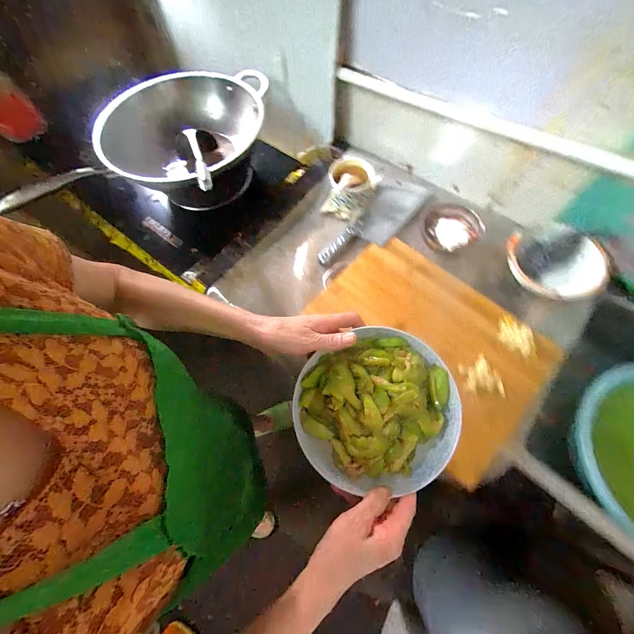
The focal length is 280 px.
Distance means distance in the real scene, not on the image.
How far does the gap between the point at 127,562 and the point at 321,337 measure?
22.8 centimetres

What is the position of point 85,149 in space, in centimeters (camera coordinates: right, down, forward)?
(-66.0, -47.7, 80.2)

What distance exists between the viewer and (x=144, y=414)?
0.733ft

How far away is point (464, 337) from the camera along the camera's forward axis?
506 mm

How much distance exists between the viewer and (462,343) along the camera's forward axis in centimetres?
50.5

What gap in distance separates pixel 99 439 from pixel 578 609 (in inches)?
42.86

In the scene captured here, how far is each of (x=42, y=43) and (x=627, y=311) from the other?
139.4 centimetres

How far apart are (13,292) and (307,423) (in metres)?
0.28

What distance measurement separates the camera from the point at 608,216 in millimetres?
460

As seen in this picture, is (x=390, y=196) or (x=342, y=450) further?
(x=390, y=196)

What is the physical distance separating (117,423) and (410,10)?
778 mm

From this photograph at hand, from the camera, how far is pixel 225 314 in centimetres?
33.4

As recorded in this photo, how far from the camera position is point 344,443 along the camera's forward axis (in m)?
0.32

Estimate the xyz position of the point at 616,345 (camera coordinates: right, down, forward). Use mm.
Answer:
(546, 52, 512)

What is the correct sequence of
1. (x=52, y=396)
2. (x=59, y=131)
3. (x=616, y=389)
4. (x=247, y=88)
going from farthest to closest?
(x=59, y=131)
(x=247, y=88)
(x=616, y=389)
(x=52, y=396)

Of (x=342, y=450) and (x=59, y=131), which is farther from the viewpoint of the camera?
(x=59, y=131)

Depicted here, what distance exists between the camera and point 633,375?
50.6 cm

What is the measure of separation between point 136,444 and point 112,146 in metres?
0.71

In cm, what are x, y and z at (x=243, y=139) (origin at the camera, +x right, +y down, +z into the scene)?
(-17.6, -42.7, 67.5)

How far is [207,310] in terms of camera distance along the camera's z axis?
0.34 m

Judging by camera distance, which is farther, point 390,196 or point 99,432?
point 390,196

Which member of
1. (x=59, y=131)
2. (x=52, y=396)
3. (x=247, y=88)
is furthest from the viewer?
(x=59, y=131)

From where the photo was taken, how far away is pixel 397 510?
0.30m
